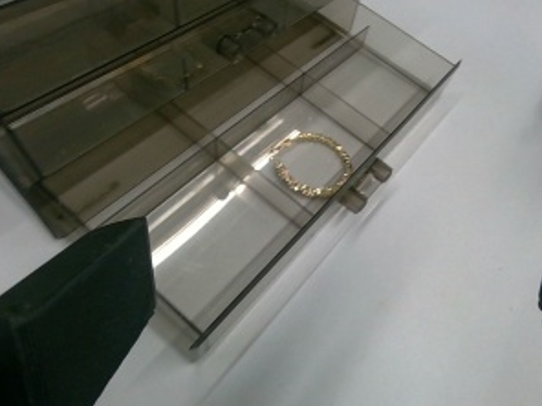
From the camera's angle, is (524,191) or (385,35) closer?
(524,191)

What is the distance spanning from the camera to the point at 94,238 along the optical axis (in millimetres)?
78

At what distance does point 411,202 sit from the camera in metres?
0.222

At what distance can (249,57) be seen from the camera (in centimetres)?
26.6

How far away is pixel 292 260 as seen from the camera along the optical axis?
0.198 meters

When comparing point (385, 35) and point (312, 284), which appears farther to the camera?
point (385, 35)

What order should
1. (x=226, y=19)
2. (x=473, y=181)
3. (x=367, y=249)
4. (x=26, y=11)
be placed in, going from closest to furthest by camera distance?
(x=26, y=11)
(x=226, y=19)
(x=367, y=249)
(x=473, y=181)

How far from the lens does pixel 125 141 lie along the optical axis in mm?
221

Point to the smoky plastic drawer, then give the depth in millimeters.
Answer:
(198,251), 196 millimeters

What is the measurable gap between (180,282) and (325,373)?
0.077 meters

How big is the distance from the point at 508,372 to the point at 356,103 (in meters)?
0.176

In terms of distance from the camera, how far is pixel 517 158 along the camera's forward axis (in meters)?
0.246

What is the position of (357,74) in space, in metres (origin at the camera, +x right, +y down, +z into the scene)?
(0.061, -0.090, 0.271)

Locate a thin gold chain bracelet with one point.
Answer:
(314,163)

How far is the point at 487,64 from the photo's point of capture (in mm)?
292

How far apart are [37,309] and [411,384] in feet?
0.534

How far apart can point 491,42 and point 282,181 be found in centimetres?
22.7

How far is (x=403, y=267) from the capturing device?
20.0 centimetres

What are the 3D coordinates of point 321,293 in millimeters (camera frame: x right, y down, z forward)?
(25, 44, 190)
